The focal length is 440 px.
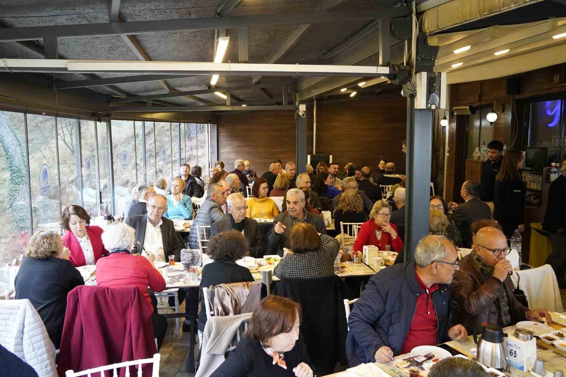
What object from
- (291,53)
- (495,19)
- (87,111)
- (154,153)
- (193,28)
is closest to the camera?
(495,19)

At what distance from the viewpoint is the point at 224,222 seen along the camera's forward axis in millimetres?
5082

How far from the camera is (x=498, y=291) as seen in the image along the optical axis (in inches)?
114

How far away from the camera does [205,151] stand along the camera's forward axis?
17.2m

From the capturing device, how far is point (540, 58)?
22.3 feet

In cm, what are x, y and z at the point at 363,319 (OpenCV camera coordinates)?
(53, 86, 289)

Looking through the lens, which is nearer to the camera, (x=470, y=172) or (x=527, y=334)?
(x=527, y=334)

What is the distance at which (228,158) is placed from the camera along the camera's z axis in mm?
17234

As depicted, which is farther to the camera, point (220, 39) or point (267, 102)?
point (267, 102)

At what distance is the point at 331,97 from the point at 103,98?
25.8 ft

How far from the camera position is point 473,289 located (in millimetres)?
3055

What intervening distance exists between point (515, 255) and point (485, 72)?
5.23m

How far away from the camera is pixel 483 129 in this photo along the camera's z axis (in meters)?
9.88

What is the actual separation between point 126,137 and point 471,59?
8.55 meters

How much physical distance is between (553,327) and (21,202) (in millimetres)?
6877

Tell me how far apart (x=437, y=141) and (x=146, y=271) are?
9734mm

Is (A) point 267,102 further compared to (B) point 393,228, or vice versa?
(A) point 267,102

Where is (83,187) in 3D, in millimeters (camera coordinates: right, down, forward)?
(-4048, -25, 8945)

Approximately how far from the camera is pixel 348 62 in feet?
21.6

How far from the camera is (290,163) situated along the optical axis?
10641 millimetres

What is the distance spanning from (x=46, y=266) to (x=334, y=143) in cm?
1343

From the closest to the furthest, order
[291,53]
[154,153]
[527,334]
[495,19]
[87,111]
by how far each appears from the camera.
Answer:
[527,334], [495,19], [291,53], [87,111], [154,153]

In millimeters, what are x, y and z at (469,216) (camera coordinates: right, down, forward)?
(2369, 356, 5582)
